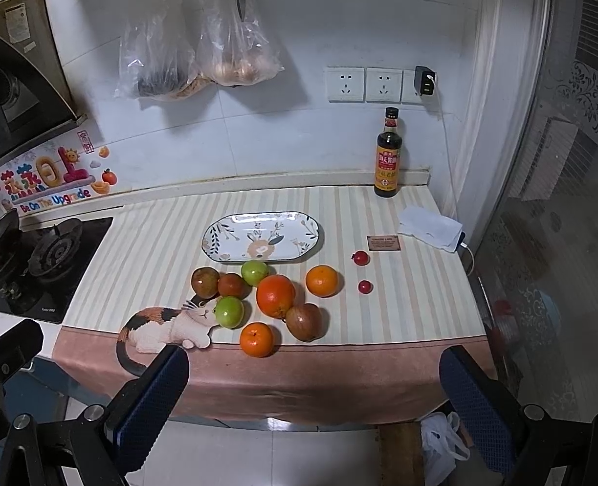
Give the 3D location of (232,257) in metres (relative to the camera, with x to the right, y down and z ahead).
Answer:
(-0.150, 0.033, 0.673)

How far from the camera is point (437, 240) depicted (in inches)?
25.61

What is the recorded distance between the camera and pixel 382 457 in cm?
79.5

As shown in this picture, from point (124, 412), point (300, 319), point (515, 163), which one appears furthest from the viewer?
point (515, 163)

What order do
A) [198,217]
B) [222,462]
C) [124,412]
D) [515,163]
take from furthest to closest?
[222,462]
[198,217]
[515,163]
[124,412]

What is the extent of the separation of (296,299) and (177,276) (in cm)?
29.0

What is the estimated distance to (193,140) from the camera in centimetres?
75.7

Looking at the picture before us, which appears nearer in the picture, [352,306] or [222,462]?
[352,306]

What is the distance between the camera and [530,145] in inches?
18.86

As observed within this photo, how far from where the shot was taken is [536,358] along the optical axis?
45.4 cm

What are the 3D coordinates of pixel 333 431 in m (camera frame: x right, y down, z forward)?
(0.130, 0.752, 1.030)

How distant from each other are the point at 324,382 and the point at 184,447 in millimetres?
1000

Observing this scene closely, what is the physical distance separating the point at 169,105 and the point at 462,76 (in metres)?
0.733

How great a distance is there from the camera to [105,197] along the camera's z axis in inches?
34.78

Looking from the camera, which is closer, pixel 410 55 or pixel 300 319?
pixel 300 319

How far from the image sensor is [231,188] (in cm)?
86.1

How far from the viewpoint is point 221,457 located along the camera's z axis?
0.980 m

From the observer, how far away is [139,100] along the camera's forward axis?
65.7cm

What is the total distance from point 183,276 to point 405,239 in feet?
1.724

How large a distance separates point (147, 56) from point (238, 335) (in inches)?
23.52

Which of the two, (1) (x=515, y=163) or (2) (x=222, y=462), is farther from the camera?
(2) (x=222, y=462)

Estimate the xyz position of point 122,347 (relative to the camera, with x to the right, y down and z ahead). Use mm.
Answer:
(-379, 215, 538)

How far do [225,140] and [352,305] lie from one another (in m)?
0.535
